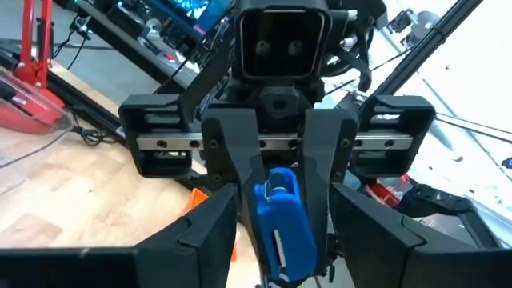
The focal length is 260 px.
Question: does the blue stapler at pixel (282, 224) fall within 1 cm of gripper tips
a: Yes
b: No
Answer: b

